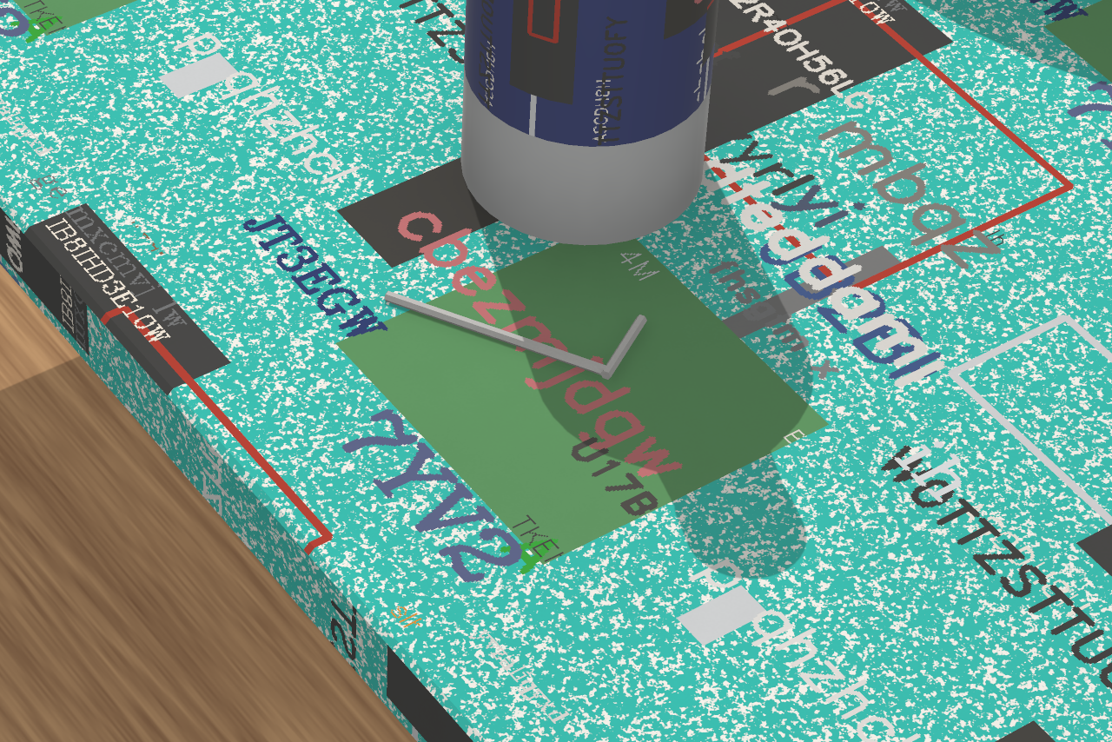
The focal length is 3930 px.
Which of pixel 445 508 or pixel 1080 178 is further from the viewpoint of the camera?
pixel 1080 178

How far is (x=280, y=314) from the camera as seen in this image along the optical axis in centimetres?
117.7

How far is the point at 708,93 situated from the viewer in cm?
120.0

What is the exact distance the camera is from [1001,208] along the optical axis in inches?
48.24

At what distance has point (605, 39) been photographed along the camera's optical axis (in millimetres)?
1148

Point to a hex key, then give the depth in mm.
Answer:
(522, 341), 1169 mm

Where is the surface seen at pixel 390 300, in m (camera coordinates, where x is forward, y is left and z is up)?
(1.181, 0.050, 0.021)

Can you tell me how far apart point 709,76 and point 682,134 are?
2.0 centimetres

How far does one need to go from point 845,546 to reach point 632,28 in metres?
0.164

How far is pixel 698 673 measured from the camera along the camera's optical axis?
1.081m

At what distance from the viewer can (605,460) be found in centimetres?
113.9

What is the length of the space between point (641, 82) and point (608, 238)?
61 millimetres

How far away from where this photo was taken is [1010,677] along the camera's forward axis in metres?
1.085

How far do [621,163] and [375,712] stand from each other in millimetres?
812

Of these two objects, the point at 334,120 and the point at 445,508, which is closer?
the point at 445,508

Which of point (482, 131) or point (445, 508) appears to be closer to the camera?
point (445, 508)

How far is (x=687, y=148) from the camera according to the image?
1.198 metres

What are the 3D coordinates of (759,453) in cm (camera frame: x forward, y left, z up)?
(114.4, -5.9, -2.4)
